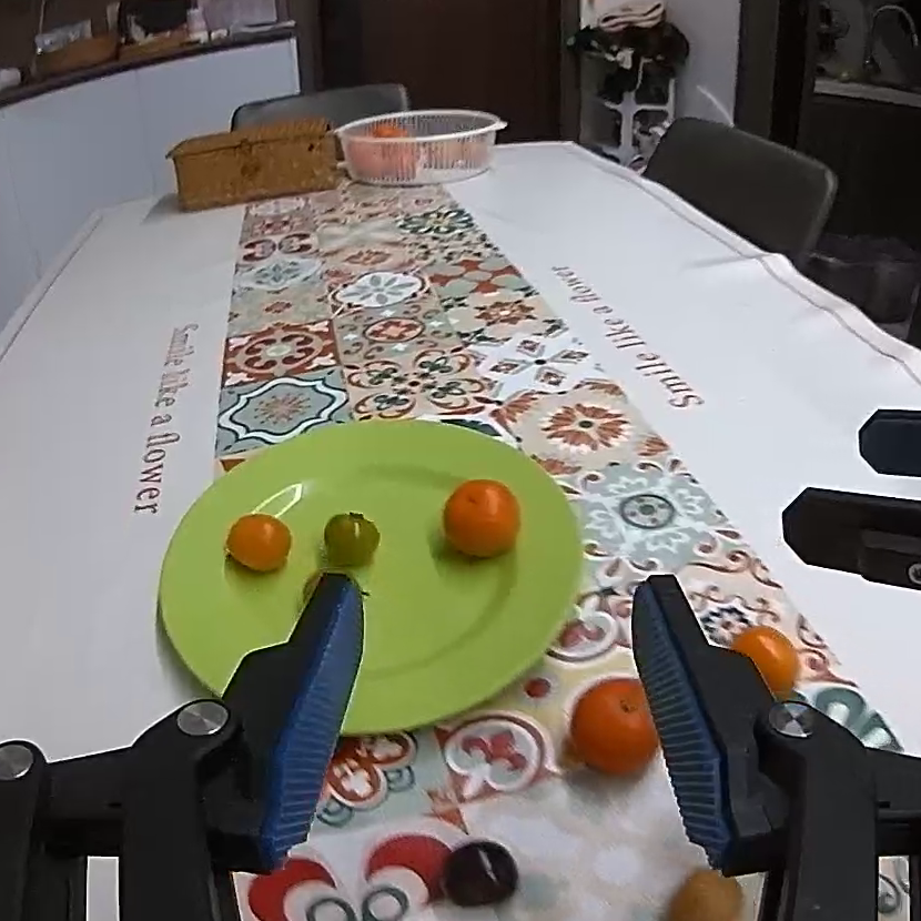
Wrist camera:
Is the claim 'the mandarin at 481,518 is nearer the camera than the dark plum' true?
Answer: No.
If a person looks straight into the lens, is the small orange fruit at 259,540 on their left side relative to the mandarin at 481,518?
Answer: No.
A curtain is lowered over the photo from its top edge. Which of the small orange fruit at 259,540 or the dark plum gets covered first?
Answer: The small orange fruit.
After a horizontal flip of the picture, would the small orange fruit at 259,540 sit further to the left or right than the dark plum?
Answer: Right.
